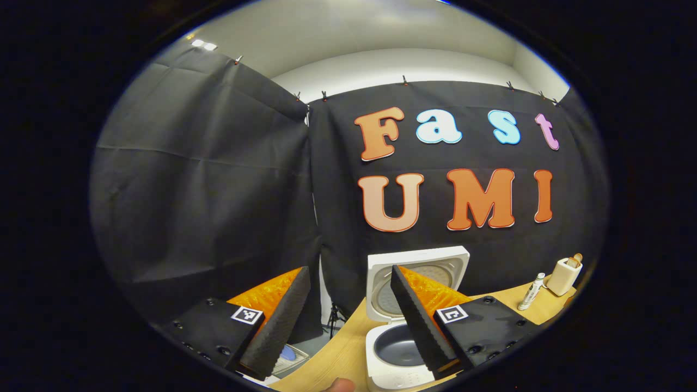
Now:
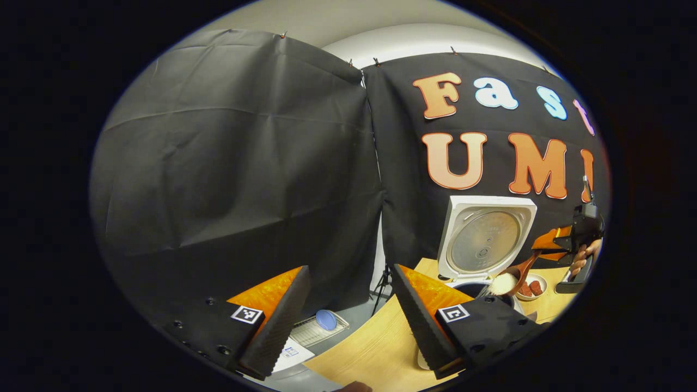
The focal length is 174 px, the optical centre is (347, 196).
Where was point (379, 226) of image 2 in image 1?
[320, 268]
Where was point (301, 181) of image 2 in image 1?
[230, 230]
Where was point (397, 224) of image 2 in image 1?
[338, 266]
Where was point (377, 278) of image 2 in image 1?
[326, 314]
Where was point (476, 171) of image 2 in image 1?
[412, 213]
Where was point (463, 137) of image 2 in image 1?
[399, 179]
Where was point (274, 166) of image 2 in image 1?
[203, 215]
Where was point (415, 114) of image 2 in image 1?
[353, 155]
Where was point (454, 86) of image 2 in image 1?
[395, 123]
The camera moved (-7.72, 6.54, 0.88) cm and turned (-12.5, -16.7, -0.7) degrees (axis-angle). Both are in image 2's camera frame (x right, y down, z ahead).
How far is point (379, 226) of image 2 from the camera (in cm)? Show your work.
In image 1: (320, 268)
Lens distortion: too large to triangulate
Depth ≈ 108.9 cm
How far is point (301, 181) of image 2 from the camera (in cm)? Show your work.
In image 1: (230, 230)
Lens distortion: too large to triangulate
Depth ≈ 57.1 cm
